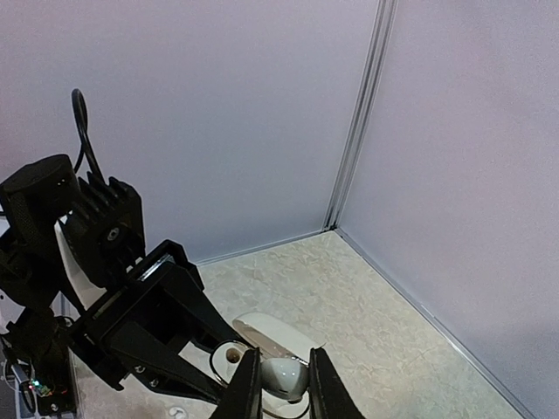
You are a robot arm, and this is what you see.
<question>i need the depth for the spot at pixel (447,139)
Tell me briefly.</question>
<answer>Maybe 53.8 centimetres.</answer>
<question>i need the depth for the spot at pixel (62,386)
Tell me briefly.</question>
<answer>Maybe 32.9 centimetres.</answer>
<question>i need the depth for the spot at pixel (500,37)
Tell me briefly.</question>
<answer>Maybe 38.2 centimetres.</answer>
